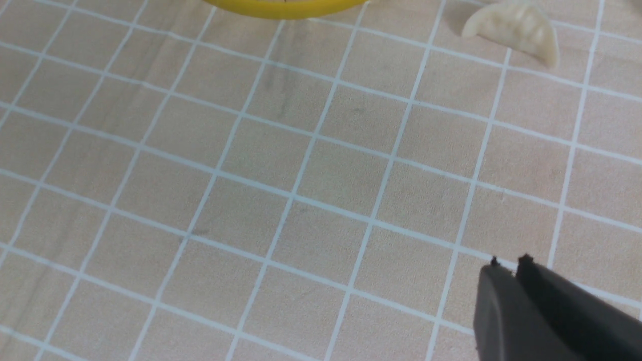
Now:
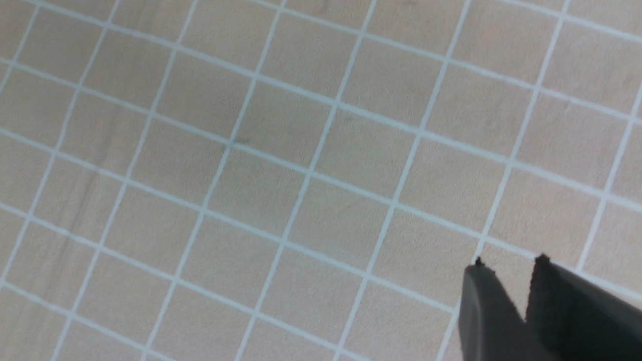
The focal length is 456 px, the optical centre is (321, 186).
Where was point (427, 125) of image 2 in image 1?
[377, 214]
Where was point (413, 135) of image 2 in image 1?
[365, 223]
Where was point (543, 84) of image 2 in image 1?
[479, 178]
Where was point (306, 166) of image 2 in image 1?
[263, 255]
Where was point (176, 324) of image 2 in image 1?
out of view
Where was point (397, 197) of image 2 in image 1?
[353, 283]
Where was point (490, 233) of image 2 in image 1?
[443, 316]
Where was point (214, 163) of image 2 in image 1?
[171, 255]
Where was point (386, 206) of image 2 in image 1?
[342, 292]
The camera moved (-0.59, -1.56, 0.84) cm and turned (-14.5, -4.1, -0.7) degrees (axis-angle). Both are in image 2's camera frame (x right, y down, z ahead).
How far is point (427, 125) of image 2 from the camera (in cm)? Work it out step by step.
In image 1: (377, 214)
Lens distortion: small
Corrected for the turn = (377, 214) rotated by (14.5, 4.1, 0.7) degrees = (412, 98)
Parallax in y = 98 − 125 = -27 px
Pixels from centre = 98 − 186 = -88 px
Depth = (focal length × move down − pixels from centre × move ahead) / parallax = (456 × (-1.56) − (-88) × 0.84) / (-27) = (-711.36 − (-73.92)) / (-27) = -637.44 / (-27) = 23.6 cm
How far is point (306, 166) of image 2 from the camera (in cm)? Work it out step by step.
In image 1: (263, 255)
Lens distortion: small
Corrected for the turn = (263, 255) rotated by (14.5, 4.1, 0.7) degrees = (296, 138)
Parallax in y = 138 − 166 = -28 px
Pixels from centre = 138 − 186 = -48 px
Depth = (focal length × move down − pixels from centre × move ahead) / parallax = (456 × (-1.56) − (-48) × 0.84) / (-28) = (-711.36 − (-40.32)) / (-28) = -671.04 / (-28) = 24.0 cm
